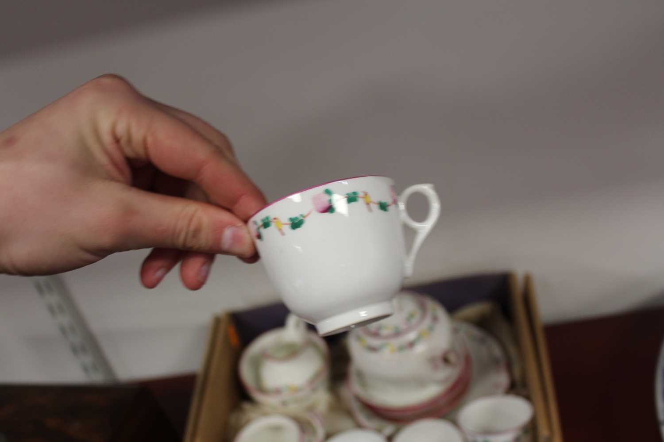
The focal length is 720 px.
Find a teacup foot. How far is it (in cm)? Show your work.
Position in the image: (354, 318)
Endpoints: (317, 330), (391, 306)
Span in pixels = sqrt((391 - 317)^2 + (330 - 306)^2) = 78 px
True span ≈ 4.8 cm
Depth = focal length * true span / span in pixels = 720 * 4.8 / 78 = 44.3 cm
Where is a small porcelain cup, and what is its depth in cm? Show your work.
Position in the image: (341, 249)
Endpoints: (270, 278), (439, 206)
Span in pixels = sqrt((439 - 270)^2 + (278 - 206)^2) = 184 px
True span ≈ 11.0 cm
Depth = focal length * true span / span in pixels = 720 * 11.0 / 184 = 43.0 cm
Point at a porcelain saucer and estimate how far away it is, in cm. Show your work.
Position in the image: (479, 382)
Endpoints: (356, 420), (504, 354)
Span in pixels = sqrt((504 - 356)^2 + (420 - 354)^2) = 162 px
True span ≈ 13.9 cm
Depth = focal length * true span / span in pixels = 720 * 13.9 / 162 = 61.8 cm
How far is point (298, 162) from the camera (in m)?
0.64
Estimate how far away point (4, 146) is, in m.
0.45
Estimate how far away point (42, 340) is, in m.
0.79
